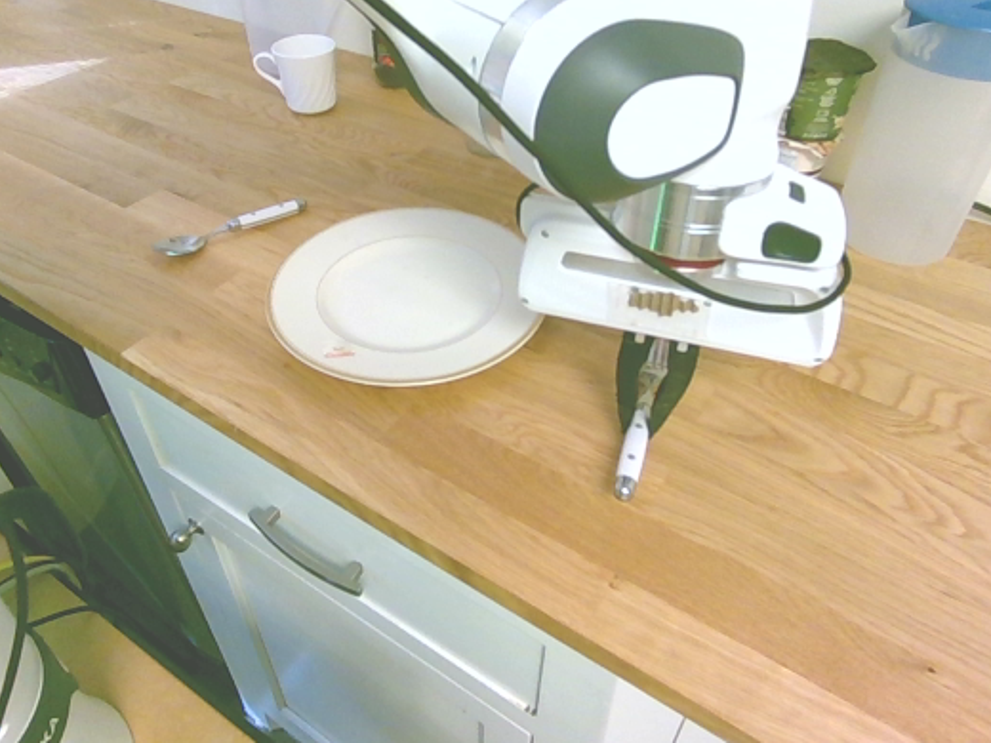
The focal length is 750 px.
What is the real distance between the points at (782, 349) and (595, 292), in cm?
11.5
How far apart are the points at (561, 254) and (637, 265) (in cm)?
4.7
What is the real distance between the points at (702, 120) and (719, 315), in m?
0.161
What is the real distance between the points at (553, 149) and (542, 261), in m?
0.168
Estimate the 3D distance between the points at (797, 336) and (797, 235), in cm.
7.7
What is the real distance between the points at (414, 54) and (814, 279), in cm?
24.5
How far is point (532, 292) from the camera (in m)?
0.489
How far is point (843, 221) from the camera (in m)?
0.400
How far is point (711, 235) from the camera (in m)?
0.398
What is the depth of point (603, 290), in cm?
46.9
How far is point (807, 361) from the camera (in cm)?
44.5
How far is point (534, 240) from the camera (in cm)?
46.6
